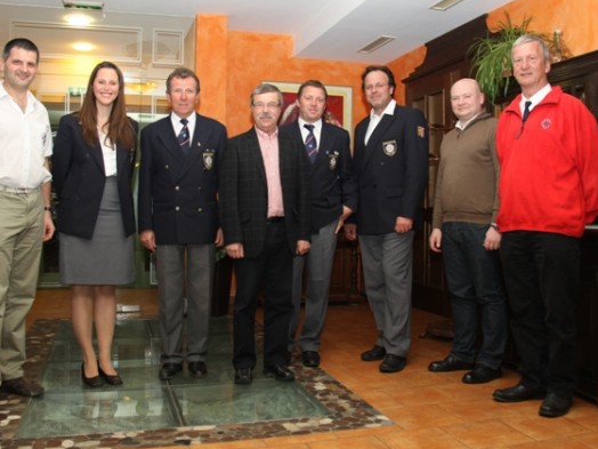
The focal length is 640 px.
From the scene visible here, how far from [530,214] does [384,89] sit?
1.12 meters

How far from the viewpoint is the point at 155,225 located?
308 centimetres

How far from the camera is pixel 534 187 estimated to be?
2.73 metres

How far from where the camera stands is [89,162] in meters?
2.86

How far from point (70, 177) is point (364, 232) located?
154cm

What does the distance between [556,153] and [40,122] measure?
87.8 inches

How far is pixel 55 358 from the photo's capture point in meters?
3.61

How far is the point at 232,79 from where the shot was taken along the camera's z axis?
6.03m

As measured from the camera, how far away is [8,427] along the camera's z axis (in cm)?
248

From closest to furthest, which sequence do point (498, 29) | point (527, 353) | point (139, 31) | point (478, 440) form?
1. point (478, 440)
2. point (527, 353)
3. point (498, 29)
4. point (139, 31)

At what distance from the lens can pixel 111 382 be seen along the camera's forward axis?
3065 mm

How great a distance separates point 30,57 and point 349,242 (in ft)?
12.1

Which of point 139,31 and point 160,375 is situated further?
point 139,31

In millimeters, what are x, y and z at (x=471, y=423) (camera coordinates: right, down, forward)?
(704, 808, 2645)

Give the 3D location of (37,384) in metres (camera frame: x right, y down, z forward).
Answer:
(-1.20, 0.73, 2.93)

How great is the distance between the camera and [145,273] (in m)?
6.24

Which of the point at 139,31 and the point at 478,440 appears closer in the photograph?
the point at 478,440

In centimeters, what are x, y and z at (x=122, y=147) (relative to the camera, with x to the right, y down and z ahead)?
(-81, -35, 294)

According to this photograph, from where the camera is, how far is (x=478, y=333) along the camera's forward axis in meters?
3.68

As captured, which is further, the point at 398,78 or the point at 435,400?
the point at 398,78

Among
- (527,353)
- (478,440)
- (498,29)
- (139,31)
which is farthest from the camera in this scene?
(139,31)

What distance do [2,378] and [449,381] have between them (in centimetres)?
213

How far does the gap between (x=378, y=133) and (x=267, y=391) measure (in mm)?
1478
